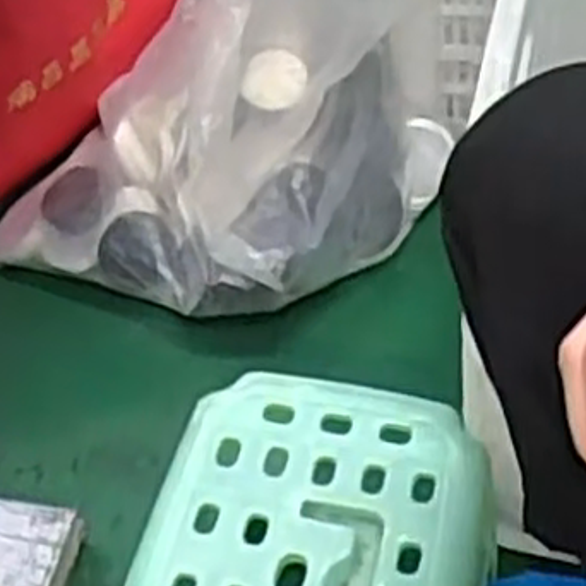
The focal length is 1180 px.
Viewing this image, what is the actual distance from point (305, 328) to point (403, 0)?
279 millimetres

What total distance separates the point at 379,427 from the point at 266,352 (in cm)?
25.9

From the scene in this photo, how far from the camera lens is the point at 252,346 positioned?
0.956 m

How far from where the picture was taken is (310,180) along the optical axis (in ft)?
3.066

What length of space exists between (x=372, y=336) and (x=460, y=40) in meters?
0.273

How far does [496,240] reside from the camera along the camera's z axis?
0.478m

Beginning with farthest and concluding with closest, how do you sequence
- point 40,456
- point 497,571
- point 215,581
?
point 40,456 > point 497,571 > point 215,581

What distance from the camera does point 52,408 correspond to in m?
0.942

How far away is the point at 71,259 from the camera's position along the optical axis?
0.971 m

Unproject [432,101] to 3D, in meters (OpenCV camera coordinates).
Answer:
(0.128, -0.174, 1.068)

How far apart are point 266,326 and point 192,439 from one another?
0.256 metres

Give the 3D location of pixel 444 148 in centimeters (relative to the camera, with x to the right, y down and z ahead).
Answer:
(13.7, -13.1, 106.1)

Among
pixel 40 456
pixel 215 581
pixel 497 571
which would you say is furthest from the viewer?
pixel 40 456

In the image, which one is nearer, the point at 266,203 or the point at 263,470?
the point at 263,470

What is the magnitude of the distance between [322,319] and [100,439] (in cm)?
20.1

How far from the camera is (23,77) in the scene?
0.947 metres

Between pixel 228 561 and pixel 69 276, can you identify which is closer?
pixel 228 561

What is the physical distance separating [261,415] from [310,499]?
6.2 centimetres

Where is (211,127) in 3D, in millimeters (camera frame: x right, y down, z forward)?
(-60, -122, 862)

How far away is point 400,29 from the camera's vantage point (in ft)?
3.205

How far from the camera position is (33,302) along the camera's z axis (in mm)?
984

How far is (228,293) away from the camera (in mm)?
916

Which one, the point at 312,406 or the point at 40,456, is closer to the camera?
the point at 312,406
